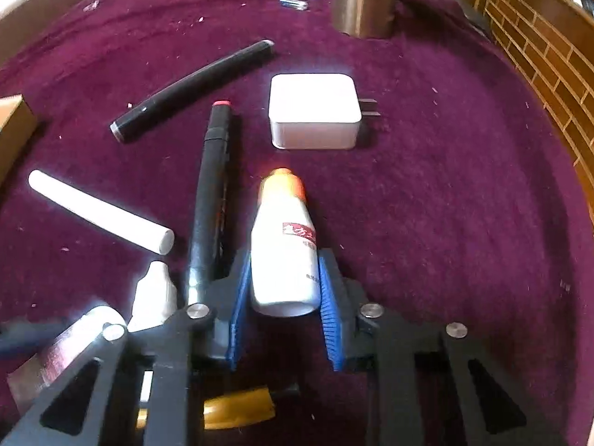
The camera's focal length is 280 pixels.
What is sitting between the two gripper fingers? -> A small white bottle.
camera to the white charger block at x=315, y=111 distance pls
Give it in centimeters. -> 15.1
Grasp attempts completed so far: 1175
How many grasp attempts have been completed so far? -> 1175 grasp attempts have been completed so far.
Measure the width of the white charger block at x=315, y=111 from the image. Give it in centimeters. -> 5.2
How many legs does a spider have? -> A spider has eight legs.
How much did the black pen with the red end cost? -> Can't tell from the photo.
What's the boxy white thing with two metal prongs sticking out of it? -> A plug-in power adapter.
